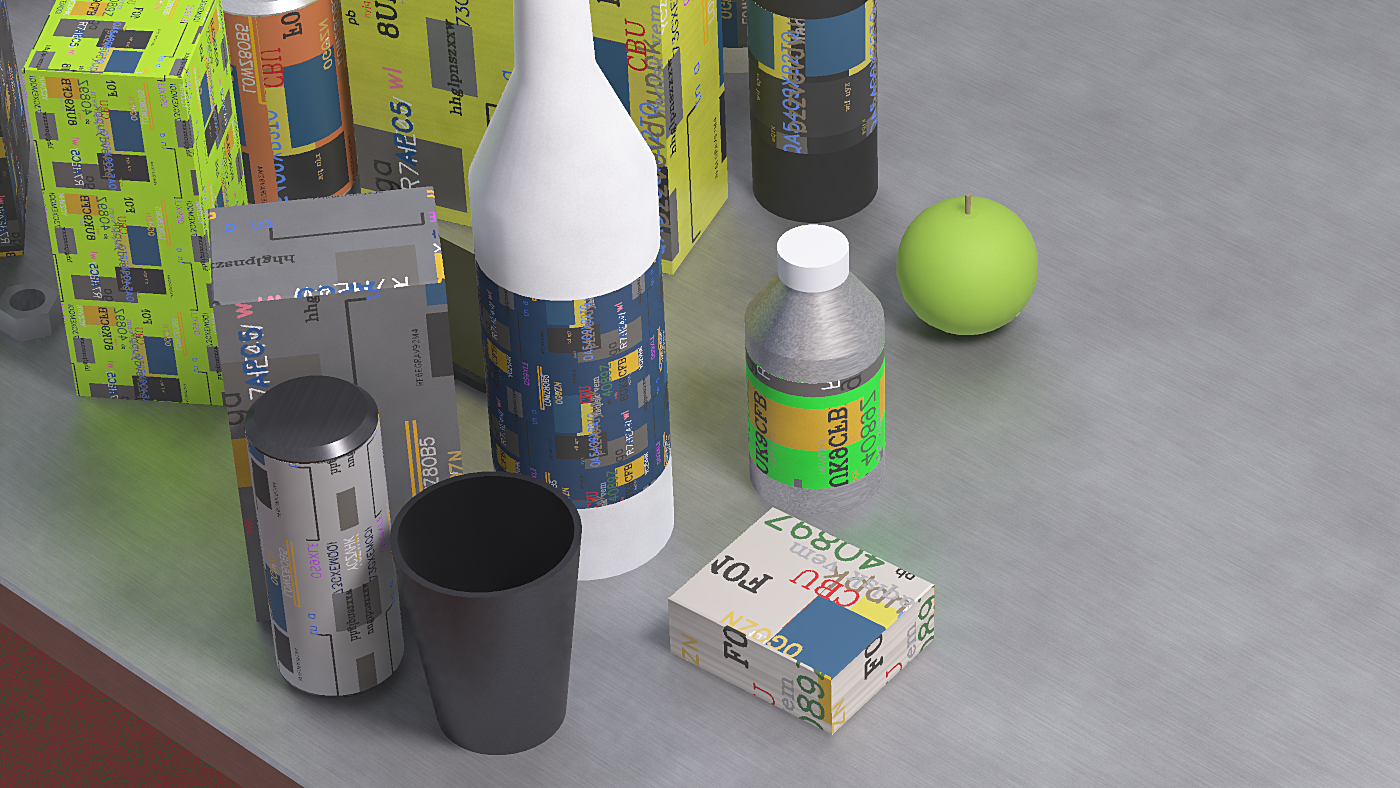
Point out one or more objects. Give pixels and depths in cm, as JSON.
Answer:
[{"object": "bottle", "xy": [815, 379], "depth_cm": 167.9}, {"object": "cup", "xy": [496, 636], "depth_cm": 156.6}]

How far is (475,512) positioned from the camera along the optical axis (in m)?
1.61

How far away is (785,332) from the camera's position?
1675mm

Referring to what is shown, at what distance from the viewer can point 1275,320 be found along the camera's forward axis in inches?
71.68

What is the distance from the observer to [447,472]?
1.65 m

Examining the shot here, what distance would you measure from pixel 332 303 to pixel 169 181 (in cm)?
16.9

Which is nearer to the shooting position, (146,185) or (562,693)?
(562,693)

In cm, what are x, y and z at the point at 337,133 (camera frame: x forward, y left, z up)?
(189.0, 17.1, 12.3)

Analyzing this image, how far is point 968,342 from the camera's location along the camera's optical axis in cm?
181.6

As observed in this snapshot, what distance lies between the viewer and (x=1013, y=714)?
1.63 meters

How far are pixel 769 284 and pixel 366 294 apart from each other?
192mm

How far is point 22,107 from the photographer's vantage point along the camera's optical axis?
1940mm

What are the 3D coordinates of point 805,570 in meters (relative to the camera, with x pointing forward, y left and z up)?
(1.651, -0.043, -0.073)

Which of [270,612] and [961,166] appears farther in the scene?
[961,166]

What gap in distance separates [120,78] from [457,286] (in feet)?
0.73

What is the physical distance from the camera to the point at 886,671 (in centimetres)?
163.7

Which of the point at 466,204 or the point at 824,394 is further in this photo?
the point at 466,204

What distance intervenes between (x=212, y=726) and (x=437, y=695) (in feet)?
0.33
